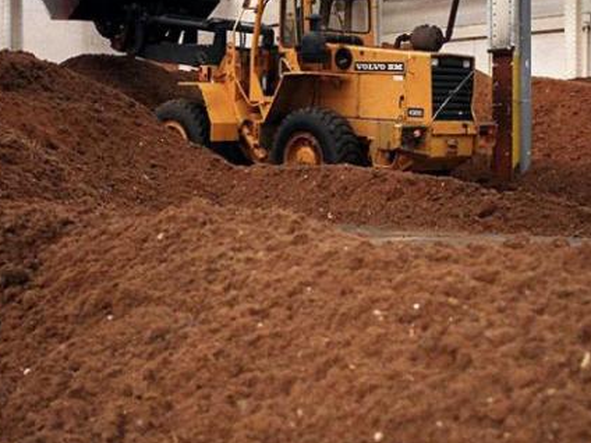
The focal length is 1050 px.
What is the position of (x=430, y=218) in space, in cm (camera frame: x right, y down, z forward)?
(111, -3, 873)

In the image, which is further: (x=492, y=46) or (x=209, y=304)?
(x=492, y=46)

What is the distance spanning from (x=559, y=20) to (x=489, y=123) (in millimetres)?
18608

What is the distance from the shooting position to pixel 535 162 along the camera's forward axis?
1340 cm

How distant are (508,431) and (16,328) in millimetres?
2290

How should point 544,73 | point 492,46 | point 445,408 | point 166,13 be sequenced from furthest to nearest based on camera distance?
point 544,73, point 166,13, point 492,46, point 445,408

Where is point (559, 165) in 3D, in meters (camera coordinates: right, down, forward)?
(3.28, -0.70, 13.18)

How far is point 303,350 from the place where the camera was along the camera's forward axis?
3719 mm

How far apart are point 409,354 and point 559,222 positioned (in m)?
5.09

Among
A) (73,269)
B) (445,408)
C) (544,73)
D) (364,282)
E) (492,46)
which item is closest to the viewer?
(445,408)

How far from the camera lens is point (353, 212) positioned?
30.2 ft

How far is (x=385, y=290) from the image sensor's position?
3897 millimetres

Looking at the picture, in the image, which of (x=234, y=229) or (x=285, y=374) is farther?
(x=234, y=229)

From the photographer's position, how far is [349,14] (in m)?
12.1

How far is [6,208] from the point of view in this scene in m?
5.59

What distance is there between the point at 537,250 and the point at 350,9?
8156 mm

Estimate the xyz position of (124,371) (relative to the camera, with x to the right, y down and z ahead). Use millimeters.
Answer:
(-646, 567, 3966)

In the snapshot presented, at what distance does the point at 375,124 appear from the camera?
446 inches

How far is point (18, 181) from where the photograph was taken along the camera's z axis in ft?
20.6

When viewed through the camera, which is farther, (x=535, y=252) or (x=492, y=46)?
(x=492, y=46)

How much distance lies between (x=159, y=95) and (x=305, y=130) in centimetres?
497

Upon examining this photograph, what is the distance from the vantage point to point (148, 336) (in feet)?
13.5

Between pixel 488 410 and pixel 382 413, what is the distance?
328 mm
